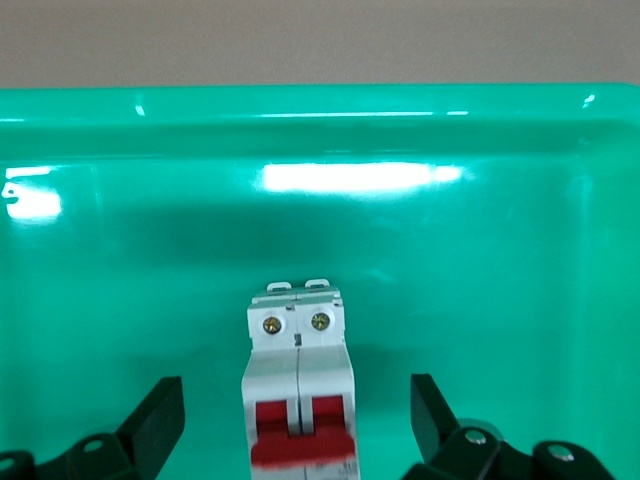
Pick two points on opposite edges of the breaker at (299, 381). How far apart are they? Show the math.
Physical span ≈ 3.8 cm
Edge pixels: (242, 385), (353, 378)
Span in the image = √((353 - 242)² + (385 - 378)²) = 111 px
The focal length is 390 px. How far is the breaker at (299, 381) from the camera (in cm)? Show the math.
Distance from the camera = focal length × physical span / span in the image = 390 × 3.8 / 111 = 13.4 cm
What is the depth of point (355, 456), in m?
0.12
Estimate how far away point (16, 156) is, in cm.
16.9
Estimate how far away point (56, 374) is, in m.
0.19
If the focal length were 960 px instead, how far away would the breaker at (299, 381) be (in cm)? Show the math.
Distance from the camera = focal length × physical span / span in the image = 960 × 3.8 / 111 = 32.9 cm
